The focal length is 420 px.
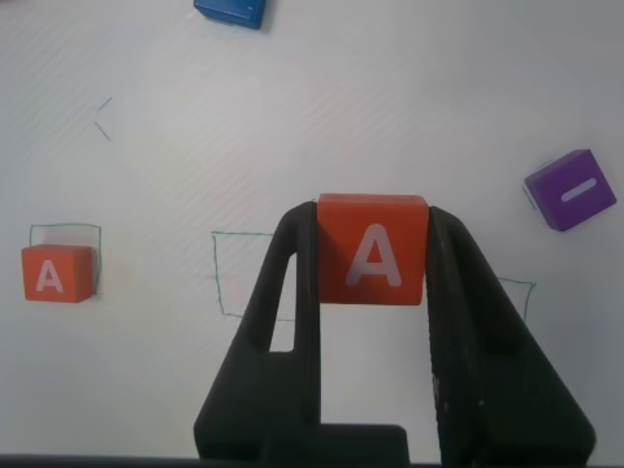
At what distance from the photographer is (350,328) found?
234 millimetres

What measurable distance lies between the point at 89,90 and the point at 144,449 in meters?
0.211

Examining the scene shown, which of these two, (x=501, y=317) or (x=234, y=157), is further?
(x=234, y=157)

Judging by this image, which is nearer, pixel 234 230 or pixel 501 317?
pixel 501 317

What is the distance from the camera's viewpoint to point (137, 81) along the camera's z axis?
0.229 metres

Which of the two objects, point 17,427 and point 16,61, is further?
point 17,427

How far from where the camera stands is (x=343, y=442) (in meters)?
0.060

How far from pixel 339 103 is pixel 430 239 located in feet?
0.416

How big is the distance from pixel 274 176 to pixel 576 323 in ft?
0.591

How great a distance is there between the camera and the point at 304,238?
108mm

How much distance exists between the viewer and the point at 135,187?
0.238m

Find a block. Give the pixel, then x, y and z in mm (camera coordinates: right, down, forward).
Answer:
(372,250), at (17, 4, 115)

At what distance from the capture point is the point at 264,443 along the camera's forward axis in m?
0.062

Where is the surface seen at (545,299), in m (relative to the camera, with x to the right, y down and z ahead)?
(0.125, 0.035, 0.218)

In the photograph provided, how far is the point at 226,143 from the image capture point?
0.227 metres

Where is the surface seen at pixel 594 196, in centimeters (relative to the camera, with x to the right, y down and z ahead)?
(13.5, -1.8, 19.2)

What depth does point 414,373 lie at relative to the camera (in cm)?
23.3

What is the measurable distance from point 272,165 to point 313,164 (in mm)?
22
